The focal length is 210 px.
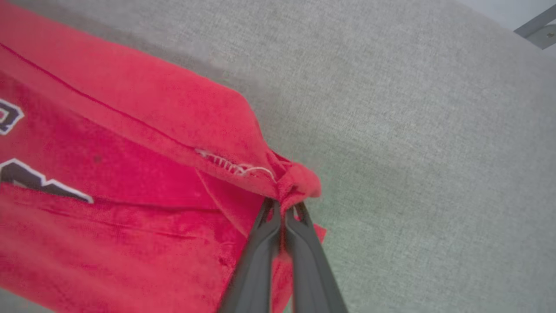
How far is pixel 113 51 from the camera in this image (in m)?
0.143

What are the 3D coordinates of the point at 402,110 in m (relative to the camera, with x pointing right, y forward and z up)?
(0.100, 0.168, 0.036)

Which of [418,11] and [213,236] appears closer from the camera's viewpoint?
[213,236]

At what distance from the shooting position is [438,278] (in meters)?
0.158

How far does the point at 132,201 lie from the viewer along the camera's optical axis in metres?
0.142

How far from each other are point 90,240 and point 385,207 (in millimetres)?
208

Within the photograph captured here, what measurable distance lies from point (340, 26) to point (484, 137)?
153 millimetres

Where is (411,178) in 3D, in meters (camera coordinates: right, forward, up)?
(0.103, 0.162, -0.017)

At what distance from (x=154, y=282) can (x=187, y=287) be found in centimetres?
2.2

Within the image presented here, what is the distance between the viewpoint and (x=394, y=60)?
17.3 centimetres

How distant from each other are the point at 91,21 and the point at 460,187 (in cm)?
31.9

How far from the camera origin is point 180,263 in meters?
0.141

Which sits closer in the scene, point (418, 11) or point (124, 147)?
point (124, 147)

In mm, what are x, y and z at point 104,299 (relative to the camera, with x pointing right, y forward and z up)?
(-116, 138, -97)

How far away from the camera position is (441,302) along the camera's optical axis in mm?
157

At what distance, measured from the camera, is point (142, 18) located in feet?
0.532

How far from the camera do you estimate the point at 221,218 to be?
0.144m

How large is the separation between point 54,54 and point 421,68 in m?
0.279

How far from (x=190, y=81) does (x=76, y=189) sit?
109 millimetres

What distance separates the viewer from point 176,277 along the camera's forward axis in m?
0.140
